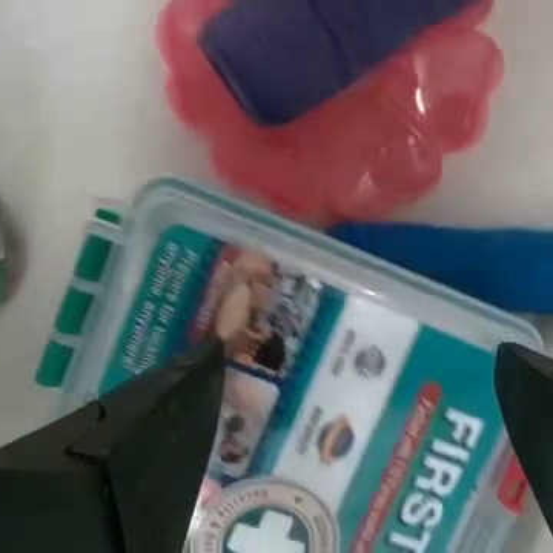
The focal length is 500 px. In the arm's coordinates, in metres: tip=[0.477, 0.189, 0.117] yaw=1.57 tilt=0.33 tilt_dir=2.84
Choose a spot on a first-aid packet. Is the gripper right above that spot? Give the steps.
First-aid packet: at (304, 407)
Going straight down, the gripper lands at: (358, 356)
Gap right in the picture ≈ -0.013 m
Gap up in the picture ≈ -0.012 m
Picture right, in the arm's axes = (cos(yaw), sin(yaw)) = (cos(1.57), sin(1.57)) = (0.001, 1.000)
Picture up, in the arm's axes = (-sin(yaw), cos(yaw)) = (-1.000, 0.001)
Move = gap right × picture right + gap up × picture up = -0.013 × (0.001, 1.000) + (-0.012) × (-1.000, 0.001) = (0.012, -0.013) m
Goal = tip + move = (0.477, 0.189) + (0.012, -0.013) = (0.489, 0.176) m
Distance to move = √(0.012² + (-0.013)²) = 0.018 m
Lined up (within 0.02 m)? 0.018 < 0.02, so yes
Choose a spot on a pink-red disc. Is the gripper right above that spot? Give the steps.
Pink-red disc: at (341, 115)
Going straight down, the gripper lands at: (358, 356)
Gap right in the picture ≈ 0.004 m
Gap up in the picture ≈ 0.074 m
Picture right, in the arm's axes = (cos(yaw), sin(yaw)) = (cos(1.57), sin(1.57)) = (0.001, 1.000)
Picture up, in the arm's axes = (-sin(yaw), cos(yaw)) = (-1.000, 0.001)
Move = gap right × picture right + gap up × picture up = 0.004 × (0.001, 1.000) + 0.074 × (-1.000, 0.001) = (-0.074, 0.004) m
Goal = tip + move = (0.477, 0.189) + (-0.074, 0.004) = (0.403, 0.193) m
Distance to move = √((-0.074)² + 0.004²) = 0.074 m
Lined up (within 0.02 m)? 0.074 ≥ 0.02, so no
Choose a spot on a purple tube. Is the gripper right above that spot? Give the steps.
Purple tube: at (304, 46)
Going straight down, the gripper lands at: (358, 356)
Gap right in the picture ≈ -0.010 m
Gap up in the picture ≈ 0.088 m
Picture right, in the arm's axes = (cos(yaw), sin(yaw)) = (cos(1.57), sin(1.57)) = (0.001, 1.000)
Picture up, in the arm's axes = (-sin(yaw), cos(yaw)) = (-1.000, 0.001)
Move = gap right × picture right + gap up × picture up = -0.010 × (0.001, 1.000) + 0.088 × (-1.000, 0.001) = (-0.088, -0.010) m
Goal = tip + move = (0.477, 0.189) + (-0.088, -0.010) = (0.389, 0.179) m
Distance to move = √((-0.088)² + (-0.010)²) = 0.089 m
Lined up (within 0.02 m)? 0.089 ≥ 0.02, so no
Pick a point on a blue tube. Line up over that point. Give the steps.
Blue tube: at (481, 269)
Going straight down, the gripper lands at: (358, 356)
Gap right in the picture ≈ 0.056 m
Gap up in the picture ≈ 0.020 m
Picture right, in the arm's axes = (cos(yaw), sin(yaw)) = (cos(1.57), sin(1.57)) = (0.001, 1.000)
Picture up, in the arm's axes = (-sin(yaw), cos(yaw)) = (-1.000, 0.001)
Move = gap right × picture right + gap up × picture up = 0.056 × (0.001, 1.000) + 0.020 × (-1.000, 0.001) = (-0.020, 0.056) m
Goal = tip + move = (0.477, 0.189) + (-0.020, 0.056) = (0.457, 0.245) m
Distance to move = √((-0.020)² + 0.056²) = 0.059 m
Lined up before the move (within 0.02 m)? 0.059 ≥ 0.02, so no
